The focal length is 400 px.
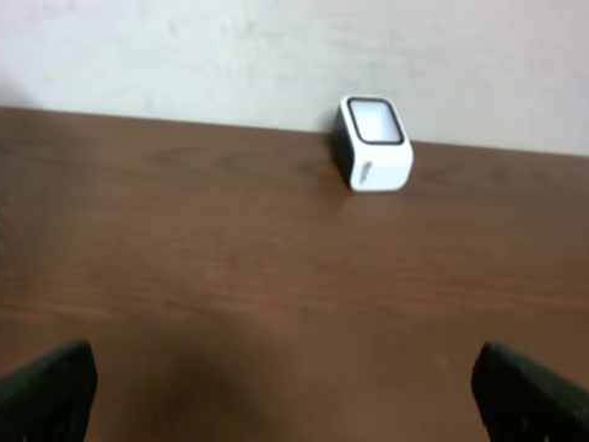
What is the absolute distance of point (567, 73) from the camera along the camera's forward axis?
63.5 cm

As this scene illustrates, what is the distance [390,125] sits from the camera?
0.547 metres

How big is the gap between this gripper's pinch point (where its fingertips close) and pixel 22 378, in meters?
0.052

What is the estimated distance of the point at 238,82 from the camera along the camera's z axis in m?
0.567

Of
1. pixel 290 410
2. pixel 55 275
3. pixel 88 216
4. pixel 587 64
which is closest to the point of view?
pixel 290 410

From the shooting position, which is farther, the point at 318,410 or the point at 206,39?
the point at 206,39

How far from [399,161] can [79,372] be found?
0.484m

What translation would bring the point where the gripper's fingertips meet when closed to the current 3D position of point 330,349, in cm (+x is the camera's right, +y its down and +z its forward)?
(3.6, 8.2, 26.7)

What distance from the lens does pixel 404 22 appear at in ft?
1.788

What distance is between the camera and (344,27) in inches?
21.16

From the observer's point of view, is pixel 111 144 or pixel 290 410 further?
pixel 111 144

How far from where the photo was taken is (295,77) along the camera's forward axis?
22.63 inches

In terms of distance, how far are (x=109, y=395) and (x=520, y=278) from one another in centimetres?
44.9

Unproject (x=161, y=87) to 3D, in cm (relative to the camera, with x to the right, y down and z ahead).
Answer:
(-18.8, -18.8, 55.5)

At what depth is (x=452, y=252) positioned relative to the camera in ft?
1.598

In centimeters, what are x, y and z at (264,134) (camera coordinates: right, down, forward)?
(-4.6, -13.1, 60.3)

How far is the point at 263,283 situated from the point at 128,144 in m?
0.282

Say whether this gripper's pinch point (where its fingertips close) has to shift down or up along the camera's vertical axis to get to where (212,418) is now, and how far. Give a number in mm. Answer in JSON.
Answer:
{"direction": "down", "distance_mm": 116}

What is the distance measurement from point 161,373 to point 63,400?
0.838ft

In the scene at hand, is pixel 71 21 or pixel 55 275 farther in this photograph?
pixel 71 21

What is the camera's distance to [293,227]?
18.43 inches

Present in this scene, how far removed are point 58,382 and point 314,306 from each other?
0.324m

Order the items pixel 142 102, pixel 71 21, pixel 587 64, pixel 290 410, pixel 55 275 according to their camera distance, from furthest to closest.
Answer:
1. pixel 587 64
2. pixel 142 102
3. pixel 71 21
4. pixel 55 275
5. pixel 290 410

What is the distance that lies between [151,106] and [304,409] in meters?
0.459

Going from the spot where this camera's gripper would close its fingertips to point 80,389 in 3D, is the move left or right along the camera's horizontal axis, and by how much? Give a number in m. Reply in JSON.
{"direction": "left", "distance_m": 0.045}

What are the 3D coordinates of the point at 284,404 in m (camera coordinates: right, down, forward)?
(-0.009, 0.146, 0.317)

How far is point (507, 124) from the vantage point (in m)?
0.685
